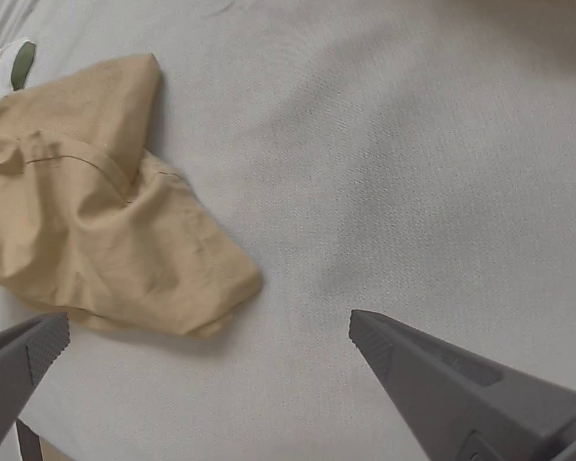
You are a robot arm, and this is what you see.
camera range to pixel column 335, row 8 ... 0.182 m
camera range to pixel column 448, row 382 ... 0.067 m
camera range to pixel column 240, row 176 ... 0.208 m
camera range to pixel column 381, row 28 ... 0.172 m
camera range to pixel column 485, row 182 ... 0.155 m
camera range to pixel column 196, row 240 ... 0.189 m
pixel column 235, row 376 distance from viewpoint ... 0.202 m
